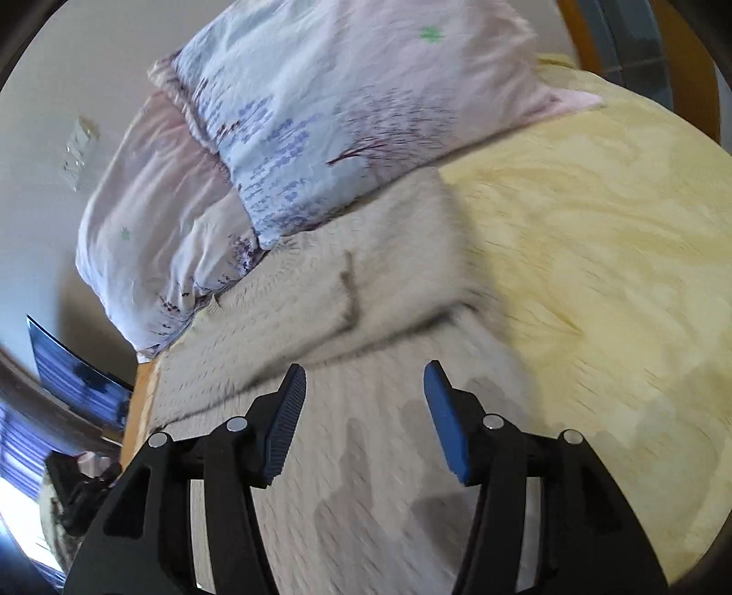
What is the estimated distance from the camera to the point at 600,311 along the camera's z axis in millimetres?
112

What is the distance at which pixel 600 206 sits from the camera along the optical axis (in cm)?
13.9

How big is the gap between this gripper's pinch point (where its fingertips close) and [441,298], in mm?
62

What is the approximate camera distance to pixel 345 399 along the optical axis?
0.185 metres

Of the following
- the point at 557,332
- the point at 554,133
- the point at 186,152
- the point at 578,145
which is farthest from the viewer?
the point at 186,152

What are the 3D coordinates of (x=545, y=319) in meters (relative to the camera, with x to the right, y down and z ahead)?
(0.099, 0.012, 0.133)

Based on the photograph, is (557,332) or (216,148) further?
(216,148)

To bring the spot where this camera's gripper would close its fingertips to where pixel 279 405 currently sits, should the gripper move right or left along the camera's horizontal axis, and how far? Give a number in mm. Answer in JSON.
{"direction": "left", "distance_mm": 31}

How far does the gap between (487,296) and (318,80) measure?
25.4 centimetres

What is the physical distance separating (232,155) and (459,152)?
0.891ft

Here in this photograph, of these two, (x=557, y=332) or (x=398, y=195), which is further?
(x=398, y=195)

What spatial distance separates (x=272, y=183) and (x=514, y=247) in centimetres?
26.3

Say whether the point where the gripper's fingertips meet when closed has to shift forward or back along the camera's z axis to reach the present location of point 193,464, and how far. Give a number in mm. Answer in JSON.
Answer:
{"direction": "back", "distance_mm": 67}

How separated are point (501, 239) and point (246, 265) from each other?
346mm

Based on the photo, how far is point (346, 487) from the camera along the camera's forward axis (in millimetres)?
145

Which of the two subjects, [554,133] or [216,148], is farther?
[216,148]

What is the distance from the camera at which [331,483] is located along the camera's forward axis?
15.2 centimetres

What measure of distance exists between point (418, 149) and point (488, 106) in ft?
0.293

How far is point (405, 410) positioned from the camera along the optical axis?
157 millimetres

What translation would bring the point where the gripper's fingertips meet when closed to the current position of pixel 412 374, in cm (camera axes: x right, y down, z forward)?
(2.8, 1.1, 3.8)

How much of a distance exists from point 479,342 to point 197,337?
1.348 ft

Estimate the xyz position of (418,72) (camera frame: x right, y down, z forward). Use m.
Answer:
(0.050, -0.212, 0.200)

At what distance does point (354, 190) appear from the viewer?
0.291m

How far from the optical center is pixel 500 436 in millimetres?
68

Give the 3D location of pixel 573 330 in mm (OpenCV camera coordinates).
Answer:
(110, 17, 119)

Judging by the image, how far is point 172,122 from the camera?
0.926ft

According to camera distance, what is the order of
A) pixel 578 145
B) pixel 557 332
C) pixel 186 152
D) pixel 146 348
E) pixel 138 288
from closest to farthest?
pixel 557 332 < pixel 578 145 < pixel 186 152 < pixel 138 288 < pixel 146 348
